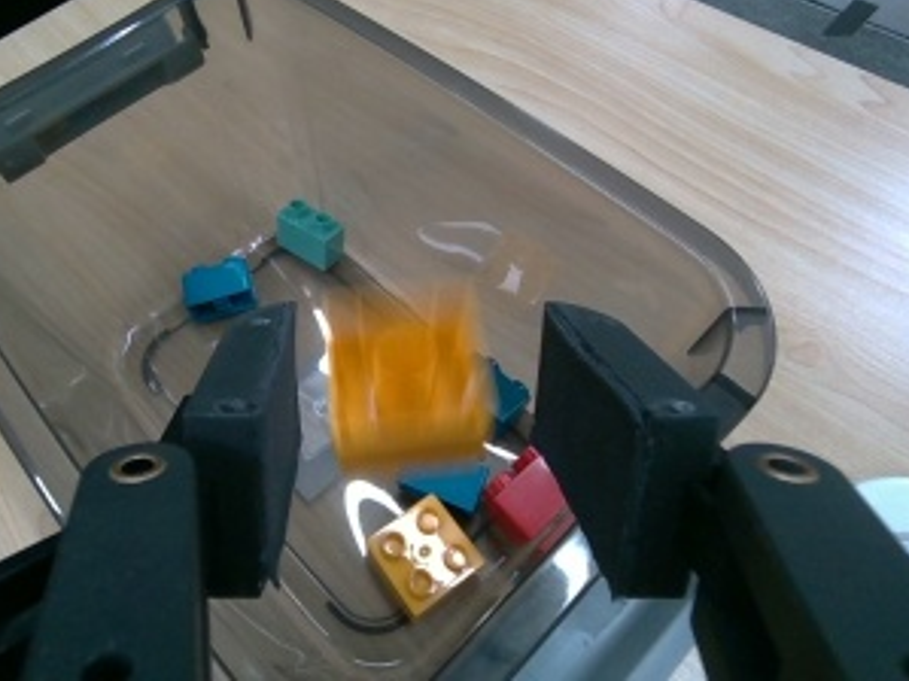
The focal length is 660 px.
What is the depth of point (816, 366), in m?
0.283
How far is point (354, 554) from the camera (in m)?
0.259
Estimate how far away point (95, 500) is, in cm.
6.4
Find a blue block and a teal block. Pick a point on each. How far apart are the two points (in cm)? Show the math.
Blue block: at (217, 290), depth ≈ 30.8 cm
Teal block: at (311, 232), depth ≈ 31.7 cm
Gap across the image ≈ 5.1 cm
Depth gap = 31.7 - 30.8 = 0.9 cm
Straight-line distance = √(gap across the image² + depth gap²) = √(5.1² + 0.9²) = 5.2 cm
